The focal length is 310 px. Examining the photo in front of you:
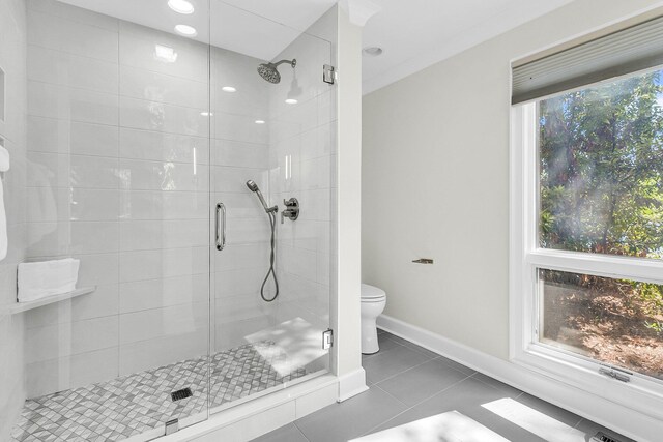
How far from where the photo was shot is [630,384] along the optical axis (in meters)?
1.64

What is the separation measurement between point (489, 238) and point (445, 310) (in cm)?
68

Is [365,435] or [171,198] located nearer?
[365,435]

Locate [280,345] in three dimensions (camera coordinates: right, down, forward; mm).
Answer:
(-340, 824, 2080)

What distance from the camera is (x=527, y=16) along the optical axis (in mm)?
1970

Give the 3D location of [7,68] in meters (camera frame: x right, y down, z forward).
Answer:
(-1.43, -0.67, 1.39)

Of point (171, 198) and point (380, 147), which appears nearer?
point (171, 198)

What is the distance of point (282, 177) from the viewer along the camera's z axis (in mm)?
2104

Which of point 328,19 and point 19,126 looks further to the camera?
point 328,19

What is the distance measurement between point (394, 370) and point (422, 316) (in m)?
0.58

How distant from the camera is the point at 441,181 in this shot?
2.52 m

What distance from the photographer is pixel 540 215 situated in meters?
2.04

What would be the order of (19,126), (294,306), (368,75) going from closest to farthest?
(19,126), (294,306), (368,75)

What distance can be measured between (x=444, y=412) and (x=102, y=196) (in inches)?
90.8

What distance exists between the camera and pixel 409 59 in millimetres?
2707

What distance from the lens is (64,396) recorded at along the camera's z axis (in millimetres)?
1647

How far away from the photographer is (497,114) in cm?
215

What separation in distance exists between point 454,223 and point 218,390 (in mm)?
1968

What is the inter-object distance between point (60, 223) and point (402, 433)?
81.6 inches

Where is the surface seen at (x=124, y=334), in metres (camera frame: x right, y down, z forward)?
(-1.23, 0.68, 1.86)

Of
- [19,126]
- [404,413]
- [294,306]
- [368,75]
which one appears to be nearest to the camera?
[19,126]

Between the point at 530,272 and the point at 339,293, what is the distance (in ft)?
4.12

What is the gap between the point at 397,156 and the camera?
9.48 feet
